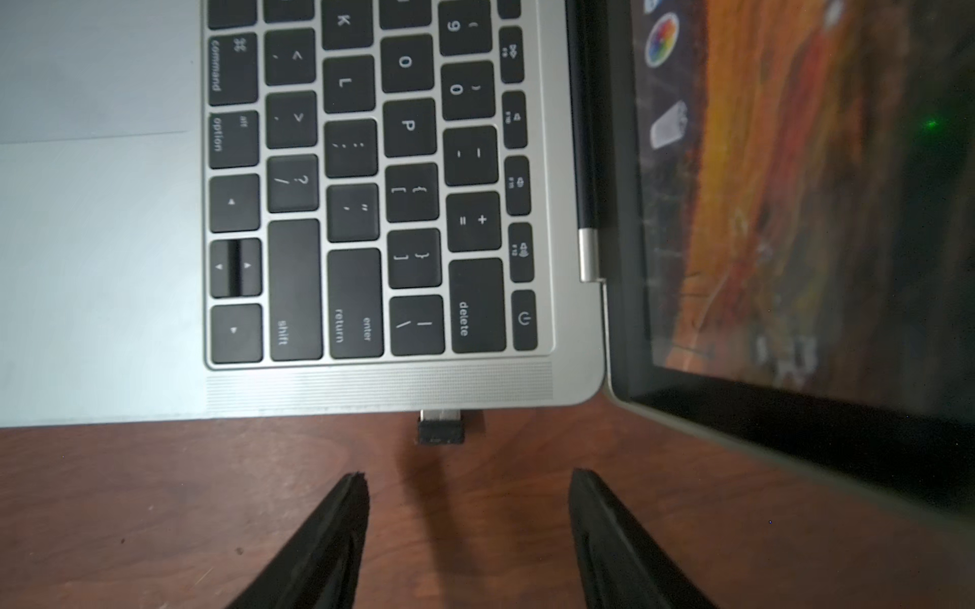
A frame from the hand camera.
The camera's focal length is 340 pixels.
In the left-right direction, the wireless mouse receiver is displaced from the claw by 0.01 meters left.
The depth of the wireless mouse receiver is 0.11 meters.
